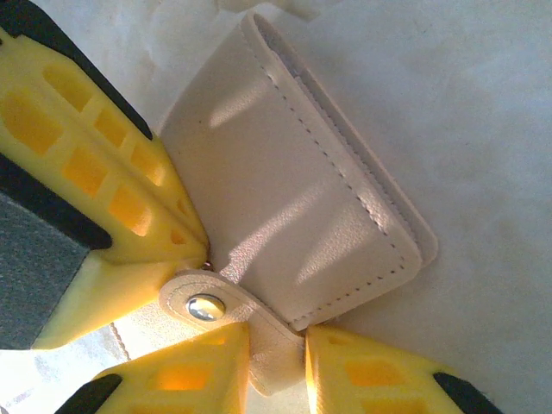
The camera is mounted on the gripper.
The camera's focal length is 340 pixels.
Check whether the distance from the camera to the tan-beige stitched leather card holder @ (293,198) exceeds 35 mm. Yes
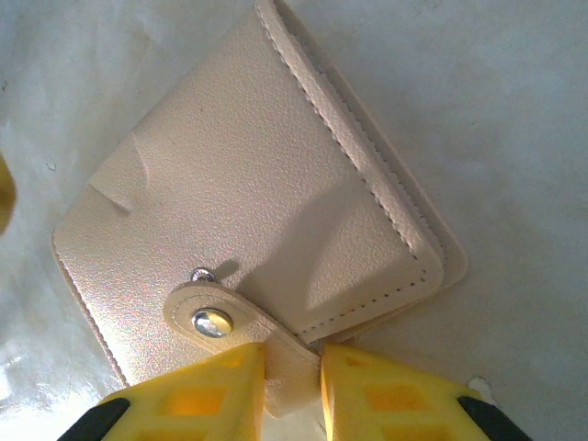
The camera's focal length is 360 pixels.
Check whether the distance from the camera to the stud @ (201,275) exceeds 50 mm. Yes
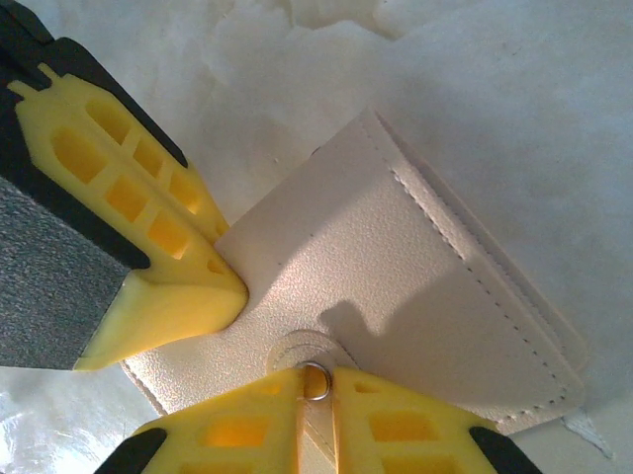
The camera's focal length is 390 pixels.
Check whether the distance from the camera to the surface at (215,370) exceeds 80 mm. Yes
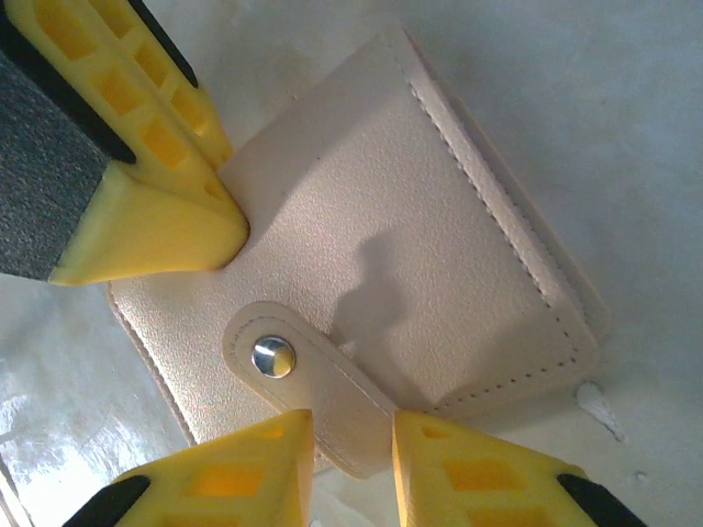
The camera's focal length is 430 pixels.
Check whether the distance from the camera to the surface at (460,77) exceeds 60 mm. Yes
